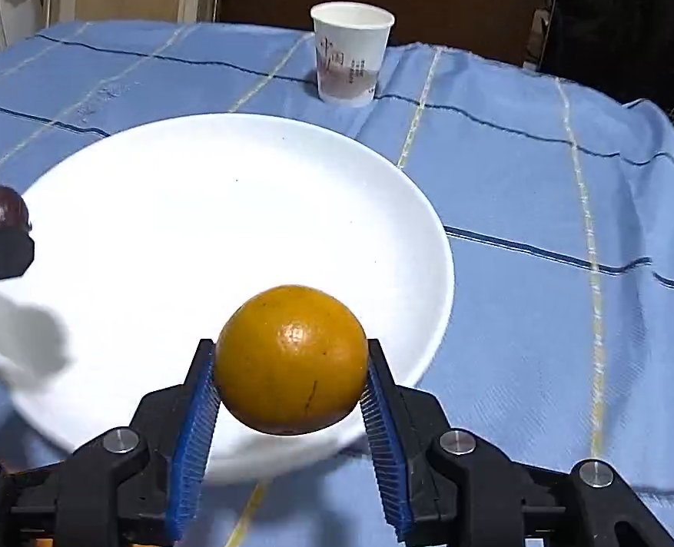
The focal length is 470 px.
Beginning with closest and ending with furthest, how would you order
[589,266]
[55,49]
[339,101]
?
[589,266] → [339,101] → [55,49]

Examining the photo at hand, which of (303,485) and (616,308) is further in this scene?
(616,308)

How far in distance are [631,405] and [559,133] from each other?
0.978ft

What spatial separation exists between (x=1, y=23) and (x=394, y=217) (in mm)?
1547

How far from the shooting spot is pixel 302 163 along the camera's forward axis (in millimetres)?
320

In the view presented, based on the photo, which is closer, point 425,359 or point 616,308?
point 425,359

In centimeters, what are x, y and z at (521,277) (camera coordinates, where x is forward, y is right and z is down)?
(29.1, 12.0, 0.4)

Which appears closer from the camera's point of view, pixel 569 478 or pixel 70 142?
pixel 569 478

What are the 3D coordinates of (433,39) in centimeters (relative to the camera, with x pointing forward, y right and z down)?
(110.2, 26.3, -59.7)

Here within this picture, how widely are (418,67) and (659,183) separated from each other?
0.28 meters

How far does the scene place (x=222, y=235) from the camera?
28.4cm

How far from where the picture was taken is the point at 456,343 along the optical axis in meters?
0.25

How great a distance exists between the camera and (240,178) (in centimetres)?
31.7

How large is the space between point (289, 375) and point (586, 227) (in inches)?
12.22

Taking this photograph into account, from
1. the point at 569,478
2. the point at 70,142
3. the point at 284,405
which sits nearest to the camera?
the point at 569,478

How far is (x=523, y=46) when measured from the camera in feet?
3.46

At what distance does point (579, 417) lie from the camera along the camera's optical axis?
0.22m

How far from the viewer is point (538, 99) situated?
0.47 meters

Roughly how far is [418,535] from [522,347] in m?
0.21

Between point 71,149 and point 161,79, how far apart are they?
0.458ft

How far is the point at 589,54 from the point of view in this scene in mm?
952

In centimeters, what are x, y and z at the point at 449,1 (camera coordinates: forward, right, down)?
(102.7, 29.8, -67.2)

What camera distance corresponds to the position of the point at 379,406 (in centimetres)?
9.6
